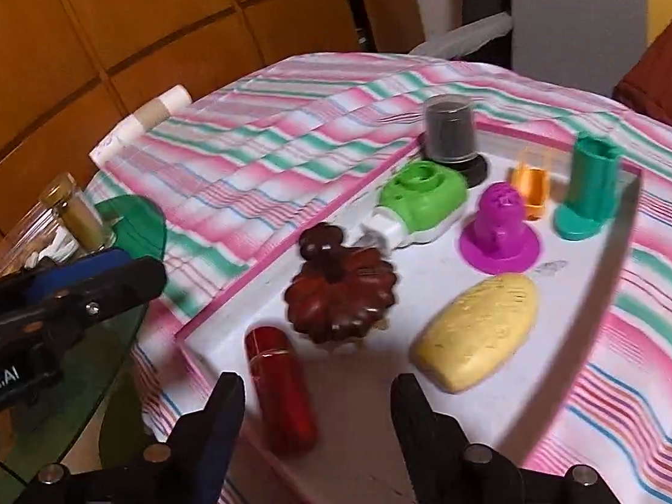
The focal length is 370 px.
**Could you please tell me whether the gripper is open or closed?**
It is open.

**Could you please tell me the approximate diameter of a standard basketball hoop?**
A standard basketball hoop is about 46 cm (18 inches) in diameter.

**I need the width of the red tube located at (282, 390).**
1.0 inches.

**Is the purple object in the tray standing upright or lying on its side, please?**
Standing upright.

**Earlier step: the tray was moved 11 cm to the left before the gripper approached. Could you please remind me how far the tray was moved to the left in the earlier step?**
The tray was moved 11 cm to the left.

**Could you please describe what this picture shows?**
A robot gripper is positioned over a white tray with a pink rim, which holds a dark red-brown pumpkin-shaped object, a red cylinder, a yellow oblong object and several colourful plastic items, on a table with a striped cloth.

